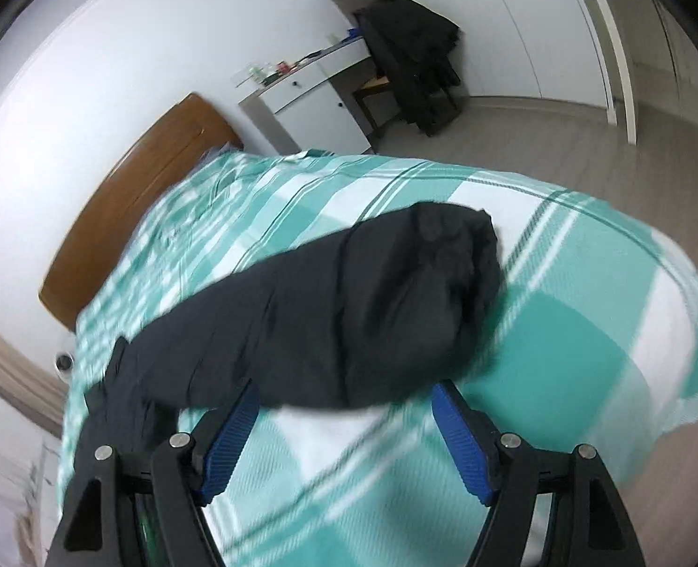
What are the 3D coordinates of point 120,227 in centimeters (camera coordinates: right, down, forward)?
(-141.6, -37.8, 136.9)

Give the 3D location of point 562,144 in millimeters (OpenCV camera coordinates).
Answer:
(1014, -686, 984)

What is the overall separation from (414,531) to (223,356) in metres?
0.223

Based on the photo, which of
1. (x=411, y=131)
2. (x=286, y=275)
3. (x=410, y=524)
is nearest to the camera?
(x=410, y=524)

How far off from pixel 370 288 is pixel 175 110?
1.958m

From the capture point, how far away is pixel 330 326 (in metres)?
0.182

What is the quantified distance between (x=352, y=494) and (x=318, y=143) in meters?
1.739

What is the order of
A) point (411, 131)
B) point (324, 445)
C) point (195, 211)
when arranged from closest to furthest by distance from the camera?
1. point (324, 445)
2. point (195, 211)
3. point (411, 131)

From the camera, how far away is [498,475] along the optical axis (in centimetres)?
5.6

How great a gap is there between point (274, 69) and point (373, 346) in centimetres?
204.4

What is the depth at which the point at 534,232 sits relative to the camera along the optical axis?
16.1cm

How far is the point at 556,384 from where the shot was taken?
107 mm

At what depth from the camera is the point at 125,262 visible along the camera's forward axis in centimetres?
120.6

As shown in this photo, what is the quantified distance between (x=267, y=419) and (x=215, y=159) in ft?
5.147

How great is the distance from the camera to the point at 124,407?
30.3cm

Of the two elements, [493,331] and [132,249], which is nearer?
[493,331]

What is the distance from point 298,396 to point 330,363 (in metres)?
0.038

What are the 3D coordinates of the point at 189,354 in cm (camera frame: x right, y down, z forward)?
(-18.3, 7.9, 29.0)

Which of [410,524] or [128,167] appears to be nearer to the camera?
[410,524]

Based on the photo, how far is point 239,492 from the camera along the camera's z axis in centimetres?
17.0

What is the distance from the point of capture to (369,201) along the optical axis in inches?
12.12

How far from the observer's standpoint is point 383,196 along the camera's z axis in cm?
30.0

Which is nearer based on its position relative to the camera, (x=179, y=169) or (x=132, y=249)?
(x=132, y=249)
